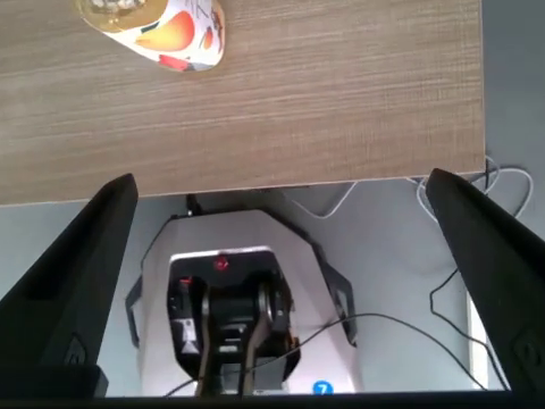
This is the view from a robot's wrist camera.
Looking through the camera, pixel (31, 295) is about 7.3 cm away.
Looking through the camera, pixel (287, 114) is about 32.8 cm away.
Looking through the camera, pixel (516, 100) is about 96.4 cm away.
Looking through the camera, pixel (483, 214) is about 9.8 cm away.
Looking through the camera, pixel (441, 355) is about 105.4 cm away.
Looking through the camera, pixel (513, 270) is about 8.5 cm away.
